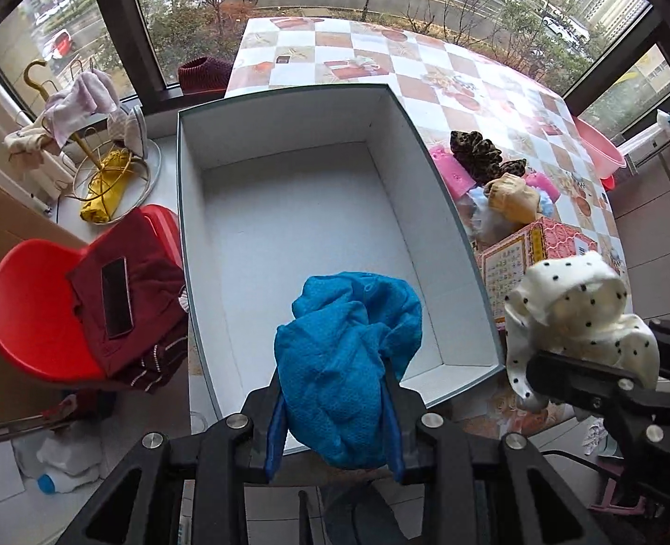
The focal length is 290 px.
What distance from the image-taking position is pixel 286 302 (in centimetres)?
26.4

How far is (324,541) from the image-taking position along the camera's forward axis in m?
0.596

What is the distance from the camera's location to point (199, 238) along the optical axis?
221mm

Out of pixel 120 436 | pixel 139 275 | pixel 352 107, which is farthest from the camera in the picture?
pixel 120 436

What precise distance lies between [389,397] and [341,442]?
2.3 cm

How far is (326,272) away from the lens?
0.910 ft

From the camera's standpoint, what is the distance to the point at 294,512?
0.635m

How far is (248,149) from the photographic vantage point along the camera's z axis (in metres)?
0.283

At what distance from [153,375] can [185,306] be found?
161 mm

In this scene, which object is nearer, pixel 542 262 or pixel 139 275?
pixel 542 262

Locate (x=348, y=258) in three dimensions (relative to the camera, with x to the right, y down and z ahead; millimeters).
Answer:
(13, -14, 285)

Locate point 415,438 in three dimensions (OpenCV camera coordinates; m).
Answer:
(0.023, 0.046, 0.069)

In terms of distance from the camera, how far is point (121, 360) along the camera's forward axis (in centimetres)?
41.0

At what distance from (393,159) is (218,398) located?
0.871 ft

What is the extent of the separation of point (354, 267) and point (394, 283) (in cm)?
17.2

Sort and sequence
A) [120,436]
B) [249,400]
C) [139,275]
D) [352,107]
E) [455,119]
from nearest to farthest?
[249,400] < [352,107] < [455,119] < [139,275] < [120,436]

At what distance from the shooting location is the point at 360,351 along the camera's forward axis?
0.093 m

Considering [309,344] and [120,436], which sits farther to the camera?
[120,436]

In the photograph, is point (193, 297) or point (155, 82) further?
point (155, 82)

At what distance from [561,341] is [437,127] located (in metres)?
0.367

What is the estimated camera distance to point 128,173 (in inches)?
31.68

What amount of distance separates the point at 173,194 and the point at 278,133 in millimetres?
773

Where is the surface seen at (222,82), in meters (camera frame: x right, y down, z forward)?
(-0.364, -0.632, 0.742)
